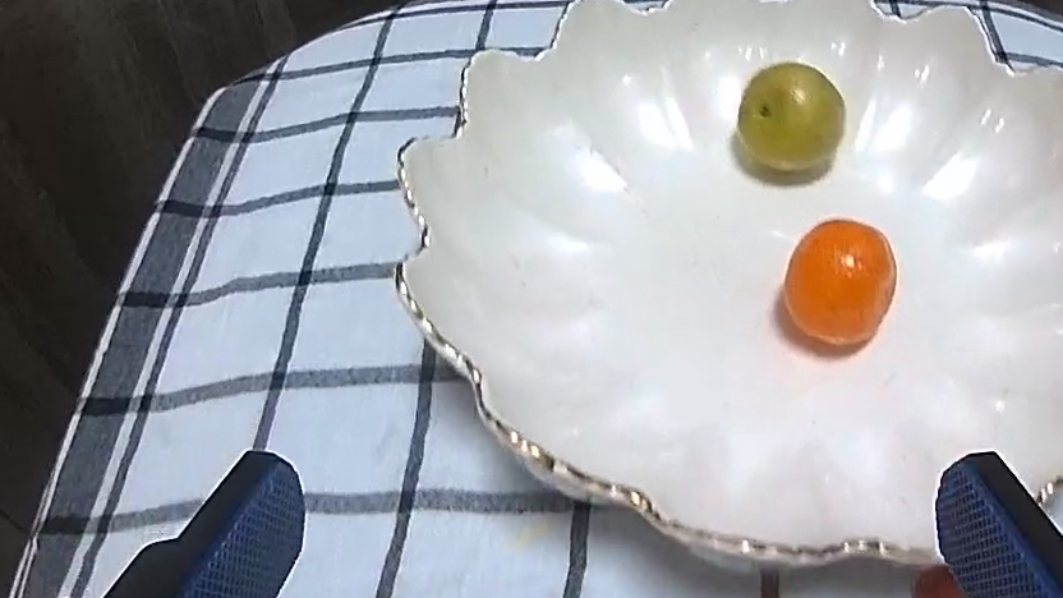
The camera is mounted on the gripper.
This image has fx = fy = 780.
1. Does the green fruit at (788, 125) measure more than 10 cm in width? (Y/N)
N
2. Say right or left: which way should the small orange at (837, 275) move to be centred horizontally in this photo?
left
3. What is the camera-frame offset (left/right, up/down, forward/back) of the small orange at (837, 275) relative to the green fruit at (788, 125)? A rough figure will do.
0 cm to the right, 6 cm down, 6 cm back
